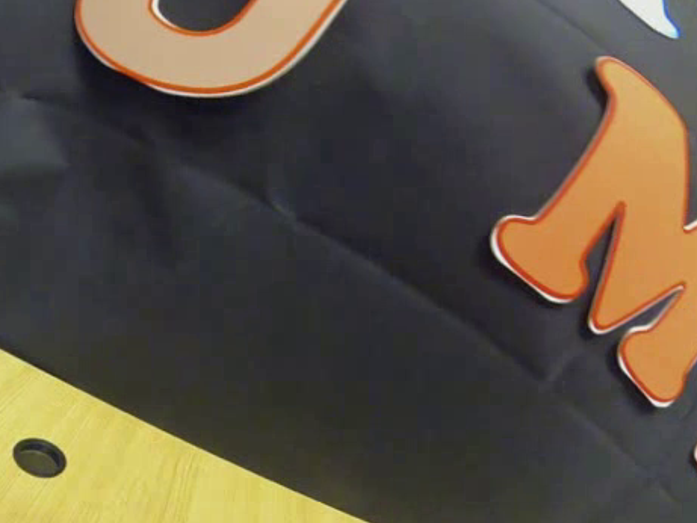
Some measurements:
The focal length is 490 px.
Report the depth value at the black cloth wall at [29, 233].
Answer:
0.455m
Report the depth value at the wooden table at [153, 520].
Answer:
0.384m
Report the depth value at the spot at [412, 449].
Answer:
0.586m
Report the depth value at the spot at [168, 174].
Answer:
0.447m
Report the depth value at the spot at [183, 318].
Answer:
0.504m
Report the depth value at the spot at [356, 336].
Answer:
0.517m
